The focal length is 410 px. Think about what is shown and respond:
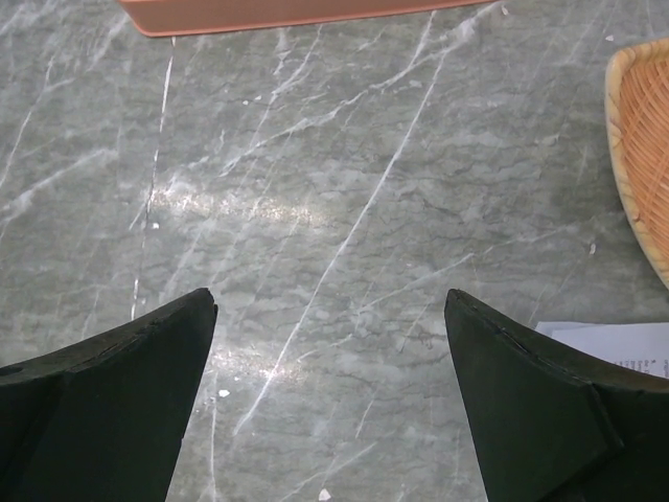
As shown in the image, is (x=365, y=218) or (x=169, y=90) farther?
(x=169, y=90)

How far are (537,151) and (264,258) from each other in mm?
215

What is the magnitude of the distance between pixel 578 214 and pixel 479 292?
0.09 m

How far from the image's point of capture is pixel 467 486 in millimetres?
290

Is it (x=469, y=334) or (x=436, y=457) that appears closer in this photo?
(x=469, y=334)

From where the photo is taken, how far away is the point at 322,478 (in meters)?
0.30

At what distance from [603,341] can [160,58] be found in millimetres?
399

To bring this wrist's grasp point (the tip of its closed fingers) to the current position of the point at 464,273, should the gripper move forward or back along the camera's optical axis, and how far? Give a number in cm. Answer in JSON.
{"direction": "forward", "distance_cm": 14.7}

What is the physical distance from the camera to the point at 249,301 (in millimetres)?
315

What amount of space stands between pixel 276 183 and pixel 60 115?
0.649ft

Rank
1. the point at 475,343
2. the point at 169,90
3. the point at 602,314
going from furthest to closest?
the point at 169,90, the point at 602,314, the point at 475,343

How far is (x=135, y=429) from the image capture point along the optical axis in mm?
94

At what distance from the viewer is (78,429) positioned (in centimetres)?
7.4

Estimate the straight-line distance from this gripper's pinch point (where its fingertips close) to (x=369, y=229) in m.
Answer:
0.16

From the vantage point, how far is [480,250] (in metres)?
0.30

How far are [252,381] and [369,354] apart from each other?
0.09 m

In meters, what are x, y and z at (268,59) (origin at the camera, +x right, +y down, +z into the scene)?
(-0.059, -0.149, 0.322)

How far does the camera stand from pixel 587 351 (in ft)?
0.93

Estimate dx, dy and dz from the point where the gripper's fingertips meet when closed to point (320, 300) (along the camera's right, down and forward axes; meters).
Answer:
(-0.011, 0.020, 0.159)

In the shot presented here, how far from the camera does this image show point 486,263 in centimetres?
29.5

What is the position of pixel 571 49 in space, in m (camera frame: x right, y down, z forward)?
(0.166, -0.144, 0.295)

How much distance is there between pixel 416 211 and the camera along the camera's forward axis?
0.993ft

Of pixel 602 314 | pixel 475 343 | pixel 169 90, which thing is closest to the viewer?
pixel 475 343

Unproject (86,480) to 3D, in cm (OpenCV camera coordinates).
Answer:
(-4.9, 4.5, 7.8)

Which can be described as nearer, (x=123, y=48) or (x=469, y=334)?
(x=469, y=334)

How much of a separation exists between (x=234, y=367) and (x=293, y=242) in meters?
0.11

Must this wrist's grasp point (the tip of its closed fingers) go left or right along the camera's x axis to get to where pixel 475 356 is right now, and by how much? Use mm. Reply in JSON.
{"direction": "right", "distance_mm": 42}
